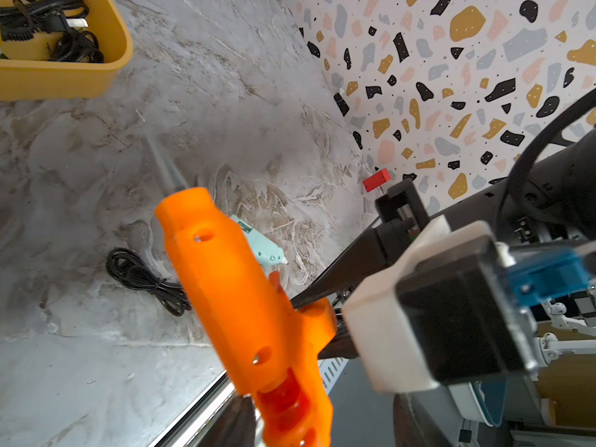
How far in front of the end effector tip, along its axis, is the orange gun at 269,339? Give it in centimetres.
1.2

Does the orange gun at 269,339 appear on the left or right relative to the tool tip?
left

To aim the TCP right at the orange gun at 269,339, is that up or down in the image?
up

